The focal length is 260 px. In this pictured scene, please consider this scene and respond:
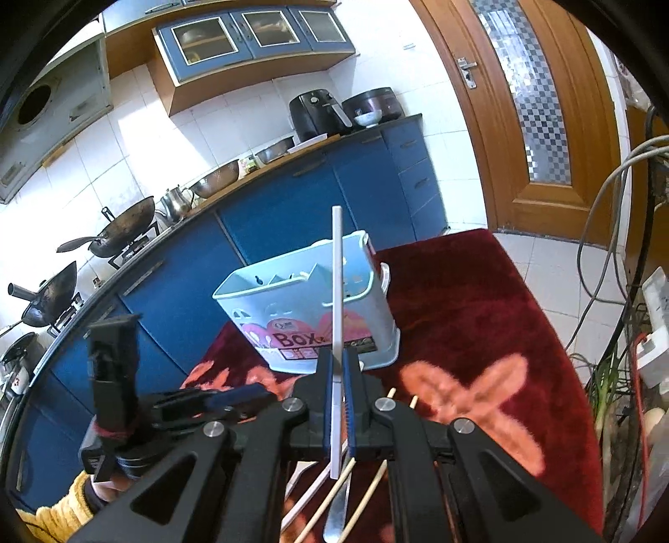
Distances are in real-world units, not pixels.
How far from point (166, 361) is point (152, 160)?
916mm

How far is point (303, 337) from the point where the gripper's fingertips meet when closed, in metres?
0.157

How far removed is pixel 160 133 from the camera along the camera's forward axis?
0.840 m

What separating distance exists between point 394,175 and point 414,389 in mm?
1156

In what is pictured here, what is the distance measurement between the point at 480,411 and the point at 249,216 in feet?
2.549

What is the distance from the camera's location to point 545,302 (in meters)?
0.828

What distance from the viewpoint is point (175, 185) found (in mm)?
968

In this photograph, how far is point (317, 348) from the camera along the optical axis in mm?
291

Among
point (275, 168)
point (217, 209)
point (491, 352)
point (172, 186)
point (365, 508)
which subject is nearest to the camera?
point (365, 508)

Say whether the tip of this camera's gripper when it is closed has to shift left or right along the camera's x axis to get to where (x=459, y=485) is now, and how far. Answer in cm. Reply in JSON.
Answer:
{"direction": "right", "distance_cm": 3.0}

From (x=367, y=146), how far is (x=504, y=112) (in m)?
0.768

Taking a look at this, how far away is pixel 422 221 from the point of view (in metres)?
1.378

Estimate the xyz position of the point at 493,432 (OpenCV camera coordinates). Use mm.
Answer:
(135, 122, 164)

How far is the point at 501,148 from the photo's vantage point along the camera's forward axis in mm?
1001

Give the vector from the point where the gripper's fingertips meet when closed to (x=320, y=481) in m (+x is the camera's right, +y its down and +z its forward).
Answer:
(-0.014, 0.137, 0.056)

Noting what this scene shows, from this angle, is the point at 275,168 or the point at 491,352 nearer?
the point at 491,352

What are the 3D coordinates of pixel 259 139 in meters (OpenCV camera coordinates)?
(-0.412, -0.823, 1.184)

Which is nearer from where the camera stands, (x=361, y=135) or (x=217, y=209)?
(x=217, y=209)

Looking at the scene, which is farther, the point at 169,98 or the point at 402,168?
the point at 402,168

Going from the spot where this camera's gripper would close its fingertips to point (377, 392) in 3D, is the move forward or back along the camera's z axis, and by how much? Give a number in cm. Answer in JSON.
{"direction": "back", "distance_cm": 4.3}

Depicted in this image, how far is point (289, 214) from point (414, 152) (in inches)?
34.31

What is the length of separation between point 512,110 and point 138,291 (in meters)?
1.713

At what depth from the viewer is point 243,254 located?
0.771 meters

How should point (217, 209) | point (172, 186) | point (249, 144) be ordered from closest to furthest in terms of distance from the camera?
point (217, 209)
point (172, 186)
point (249, 144)

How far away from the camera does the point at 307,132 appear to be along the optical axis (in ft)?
3.620

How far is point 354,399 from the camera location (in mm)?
80

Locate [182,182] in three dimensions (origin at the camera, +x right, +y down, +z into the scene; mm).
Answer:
(-730, -513, 986)
